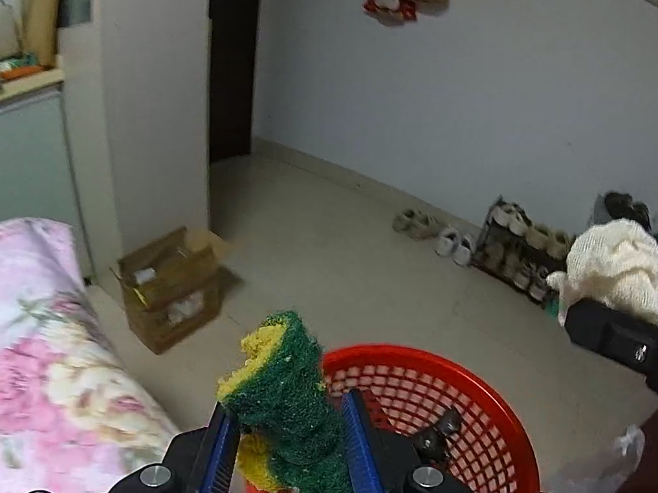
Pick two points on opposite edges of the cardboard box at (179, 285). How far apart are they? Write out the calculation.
Physical span ≈ 29.5 cm
Opposite edges: (150, 243), (205, 324)
Apparent span = √((205 − 150)² + (324 − 243)²) = 98 px
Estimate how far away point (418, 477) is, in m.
0.075
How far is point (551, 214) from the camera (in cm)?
146.7
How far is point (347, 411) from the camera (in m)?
0.109
